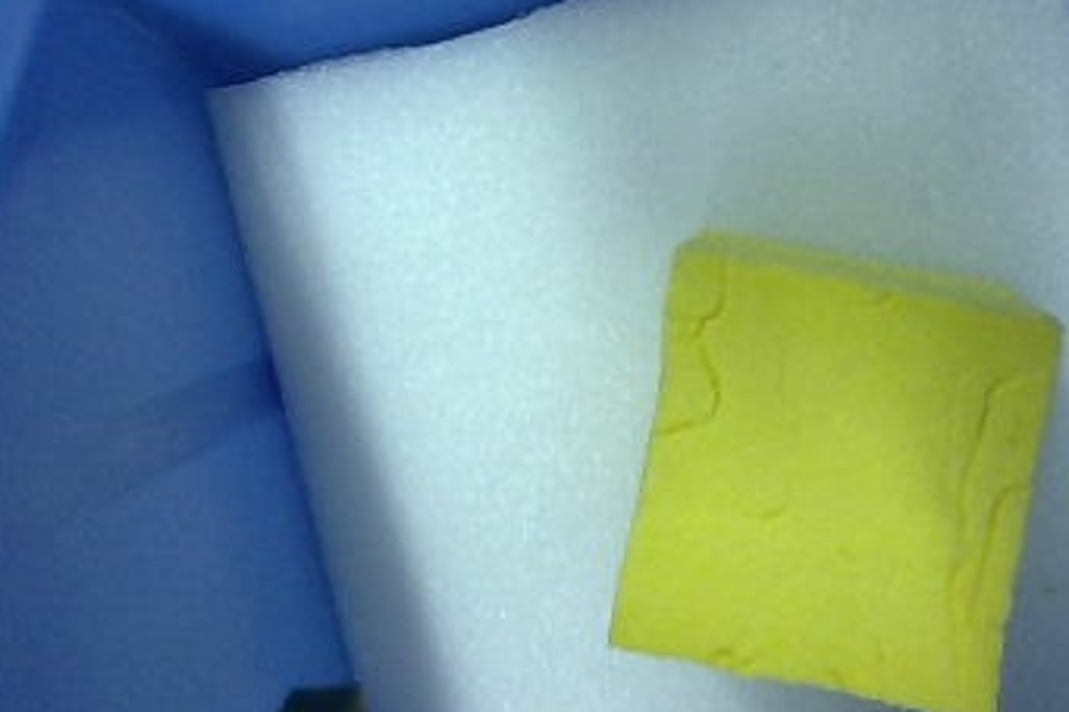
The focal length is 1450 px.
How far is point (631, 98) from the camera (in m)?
0.28
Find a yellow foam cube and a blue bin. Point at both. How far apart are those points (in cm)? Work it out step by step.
Yellow foam cube: pixel (829, 522), depth ≈ 21.3 cm
Blue bin: pixel (70, 490), depth ≈ 20.7 cm
Gap across the image ≈ 10.9 cm
Depth gap = 21.3 − 20.7 = 0.6 cm
Total distance = √(gap across the image² + depth gap²) = √(10.9² + 0.6²) = 10.9 cm
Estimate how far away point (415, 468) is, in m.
0.28
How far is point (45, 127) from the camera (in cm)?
22.3
